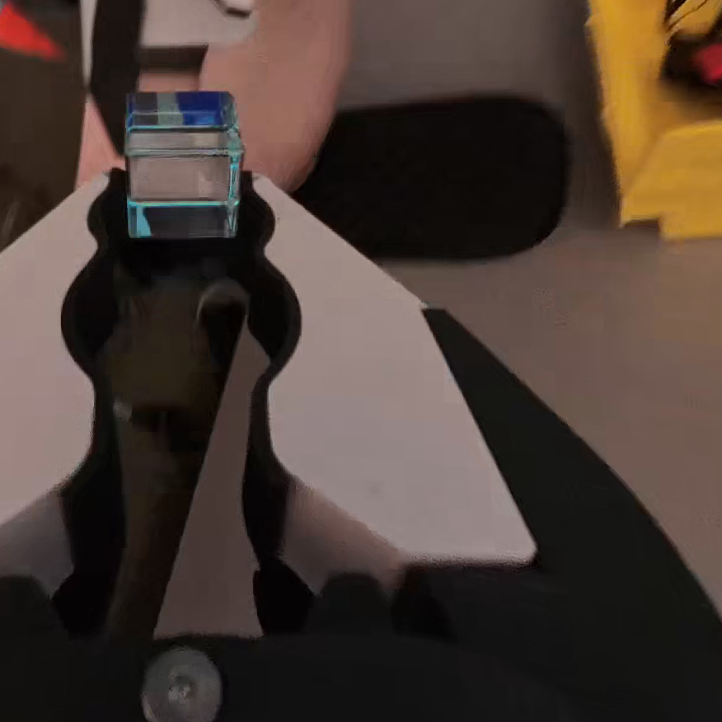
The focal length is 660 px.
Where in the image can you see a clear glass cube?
[183, 166]

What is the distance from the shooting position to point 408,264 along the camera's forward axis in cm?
43.1

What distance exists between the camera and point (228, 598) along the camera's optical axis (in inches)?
14.80

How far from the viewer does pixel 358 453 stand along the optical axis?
0.258 ft

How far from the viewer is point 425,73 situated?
19.45 inches

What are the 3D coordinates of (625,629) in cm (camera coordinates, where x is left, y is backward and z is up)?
(-2.1, -7.1, -2.1)

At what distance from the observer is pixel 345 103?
50.2cm

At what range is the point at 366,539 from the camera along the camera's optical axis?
0.072 meters

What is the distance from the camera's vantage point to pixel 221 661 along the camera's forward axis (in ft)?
0.185

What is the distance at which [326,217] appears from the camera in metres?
0.441
